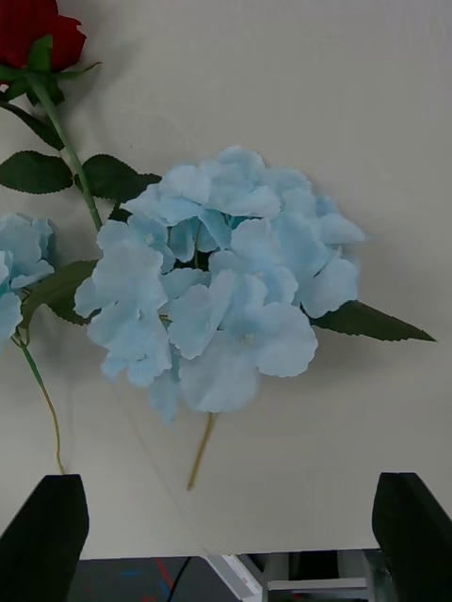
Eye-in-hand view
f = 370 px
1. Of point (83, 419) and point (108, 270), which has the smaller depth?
Point (108, 270).
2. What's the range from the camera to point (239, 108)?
9 in.
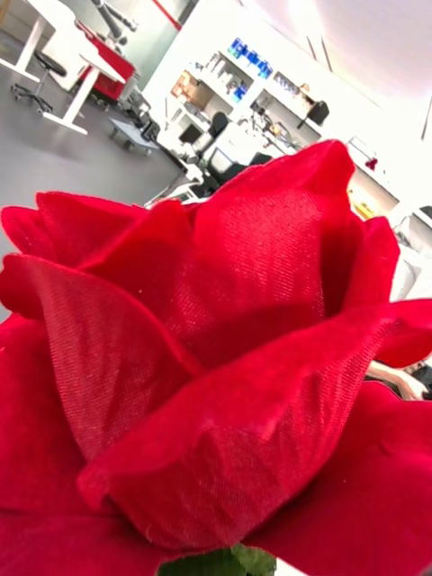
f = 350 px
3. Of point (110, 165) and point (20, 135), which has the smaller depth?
Point (20, 135).
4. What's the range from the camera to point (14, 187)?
103 in.
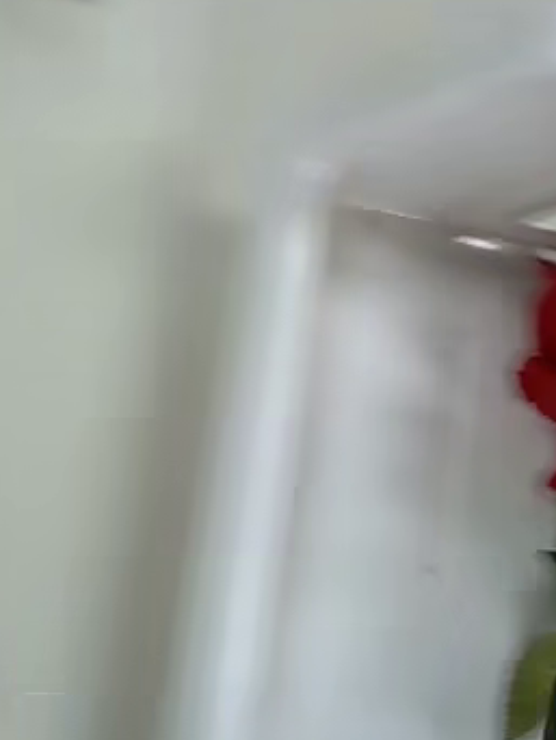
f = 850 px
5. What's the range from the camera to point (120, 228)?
10 in.
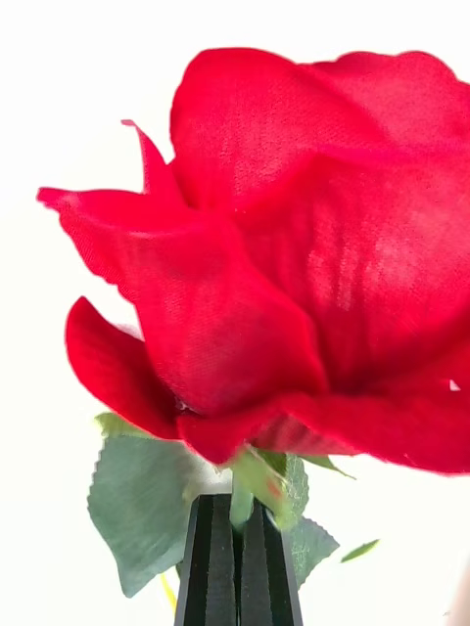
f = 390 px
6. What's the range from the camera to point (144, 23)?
4 in.
